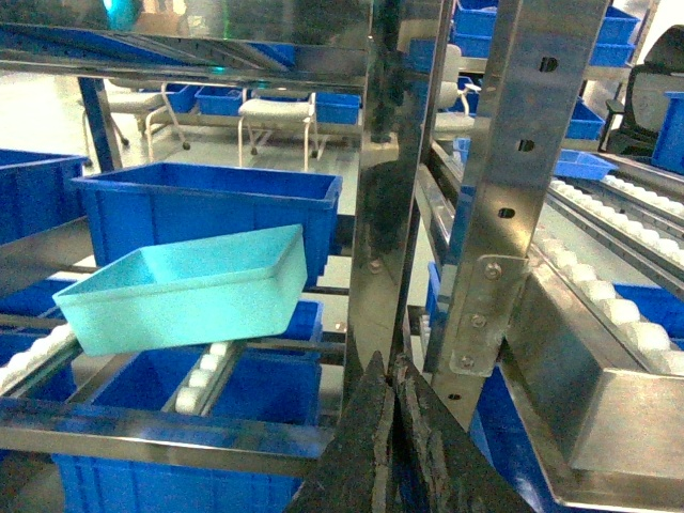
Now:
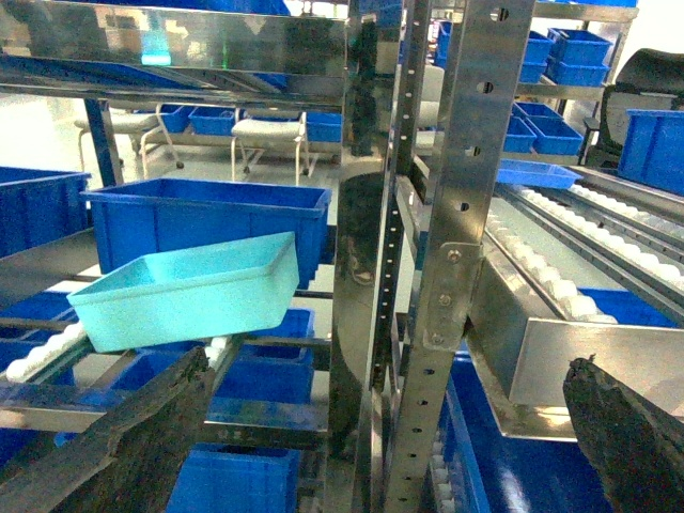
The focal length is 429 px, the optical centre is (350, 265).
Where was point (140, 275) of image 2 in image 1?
[135, 271]
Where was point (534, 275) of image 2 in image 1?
[584, 291]
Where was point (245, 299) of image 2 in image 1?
[247, 303]
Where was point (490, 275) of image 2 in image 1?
[536, 294]
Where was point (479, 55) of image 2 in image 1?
[542, 22]
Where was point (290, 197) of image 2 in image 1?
[298, 185]
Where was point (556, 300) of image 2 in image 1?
[615, 326]
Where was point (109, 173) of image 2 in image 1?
[107, 157]
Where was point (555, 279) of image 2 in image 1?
[609, 298]
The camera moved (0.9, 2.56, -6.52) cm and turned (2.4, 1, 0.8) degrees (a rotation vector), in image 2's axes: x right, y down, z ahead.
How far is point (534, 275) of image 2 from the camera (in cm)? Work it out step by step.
Match in image 1: (584, 291)
Lens distortion: small
Corrected for the turn = (584, 291) rotated by (-2.4, -1, -0.8) degrees = (576, 306)
Shift in x = 576 − 534 = 42 px
Pixels from centre = 576 − 350 = 226 px
Depth = (focal length × move right − pixels from centre × move ahead) ÷ shift = (429 × 0.9 − 226 × (-6.52)) ÷ 42 = (386.1 − (-1473.52)) ÷ 42 = 1859.62 ÷ 42 = 44.3 cm
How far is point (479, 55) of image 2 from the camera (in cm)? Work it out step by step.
Match in image 1: (542, 22)
Lens distortion: small
Corrected for the turn = (542, 22) rotated by (-2.4, -1, -0.8) degrees = (526, 44)
Shift in x = 526 − 479 = 47 px
Pixels from centre = 526 − 350 = 176 px
Depth = (focal length × move right − pixels from centre × move ahead) ÷ shift = (429 × 0.9 − 176 × (-6.52)) ÷ 47 = (386.1 − (-1147.52)) ÷ 47 = 1533.62 ÷ 47 = 32.6 cm
